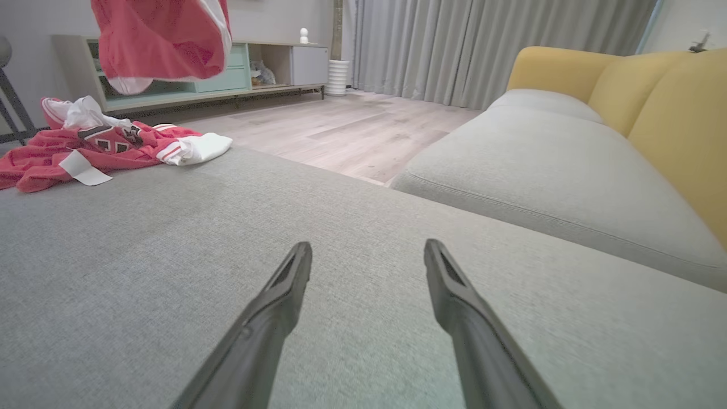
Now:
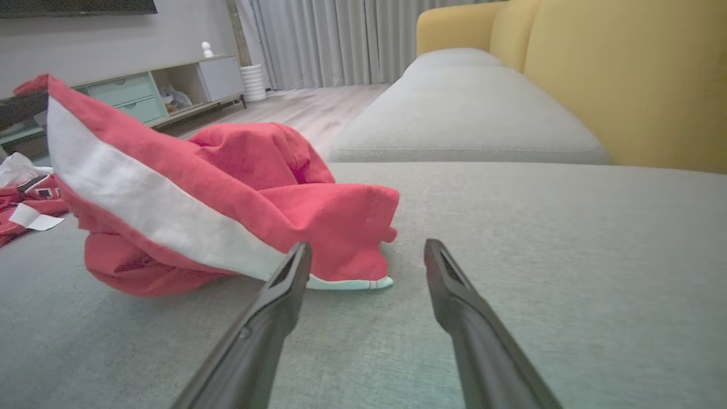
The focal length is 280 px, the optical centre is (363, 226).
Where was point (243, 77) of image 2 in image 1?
[329, 69]
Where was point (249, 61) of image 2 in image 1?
[339, 56]
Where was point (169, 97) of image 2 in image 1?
[257, 72]
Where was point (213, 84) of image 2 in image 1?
[299, 69]
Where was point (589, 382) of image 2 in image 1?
out of view
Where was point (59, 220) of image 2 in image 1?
[106, 178]
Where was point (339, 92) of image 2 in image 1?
[416, 106]
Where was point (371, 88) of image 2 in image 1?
[449, 109]
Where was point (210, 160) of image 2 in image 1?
moved
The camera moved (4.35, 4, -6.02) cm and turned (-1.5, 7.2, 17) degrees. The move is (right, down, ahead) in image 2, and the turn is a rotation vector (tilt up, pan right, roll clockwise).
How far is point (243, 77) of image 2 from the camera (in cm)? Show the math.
Match in image 1: (329, 69)
Lens distortion: small
With the camera's turn undone = (329, 69) rotated by (1.5, -7.2, -17) degrees = (244, 77)
Shift in x = 244 - 243 = 1 px, too small to triangulate
Depth ≈ 287.3 cm
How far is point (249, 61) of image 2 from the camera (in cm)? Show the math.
Match in image 1: (339, 56)
Lens distortion: small
With the camera's turn undone = (339, 56) rotated by (1.5, -7.2, -17) degrees = (250, 61)
Shift in x = 250 - 249 = 1 px, too small to triangulate
Depth ≈ 303.8 cm
